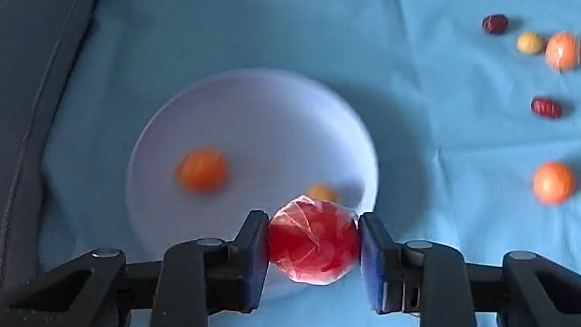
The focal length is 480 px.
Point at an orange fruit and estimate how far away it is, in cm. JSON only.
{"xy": [202, 170], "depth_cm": 35.7}
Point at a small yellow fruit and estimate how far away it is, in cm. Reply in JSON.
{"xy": [529, 42], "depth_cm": 46.5}
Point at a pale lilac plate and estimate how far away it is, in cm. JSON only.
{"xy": [266, 115], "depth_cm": 41.0}
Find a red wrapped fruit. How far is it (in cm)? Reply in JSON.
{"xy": [312, 241], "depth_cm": 13.1}
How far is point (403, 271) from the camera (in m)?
0.101
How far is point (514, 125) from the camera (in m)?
0.424
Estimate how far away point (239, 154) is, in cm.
39.1
